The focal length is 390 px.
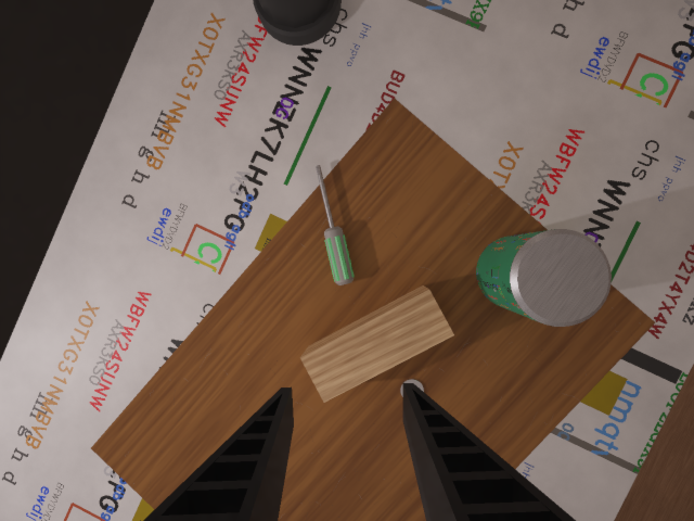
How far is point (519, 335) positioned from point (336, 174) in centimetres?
25.3

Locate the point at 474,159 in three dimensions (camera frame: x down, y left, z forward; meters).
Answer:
(-0.104, -0.131, 0.405)

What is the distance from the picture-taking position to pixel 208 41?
0.424 metres

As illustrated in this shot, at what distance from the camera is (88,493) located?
44.0cm

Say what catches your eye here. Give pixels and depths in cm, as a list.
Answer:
- can [545,276]: 29.4 cm
- screwdriver [335,243]: 39.6 cm
- block [375,343]: 36.6 cm

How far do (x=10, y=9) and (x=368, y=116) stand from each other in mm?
409

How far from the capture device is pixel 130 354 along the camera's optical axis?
434 mm

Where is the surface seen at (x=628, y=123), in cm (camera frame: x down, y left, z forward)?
(-13.7, -28.1, 39.4)

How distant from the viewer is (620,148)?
0.395 meters

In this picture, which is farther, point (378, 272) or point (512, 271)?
point (378, 272)

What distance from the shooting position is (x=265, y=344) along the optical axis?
0.423 m

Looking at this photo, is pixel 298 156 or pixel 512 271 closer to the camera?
pixel 512 271

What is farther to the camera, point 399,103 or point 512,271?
point 399,103

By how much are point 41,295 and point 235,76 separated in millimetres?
325

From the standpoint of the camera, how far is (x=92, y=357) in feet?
1.435

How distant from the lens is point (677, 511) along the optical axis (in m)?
1.223

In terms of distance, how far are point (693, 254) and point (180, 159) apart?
0.536m

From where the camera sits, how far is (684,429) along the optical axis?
1218 mm
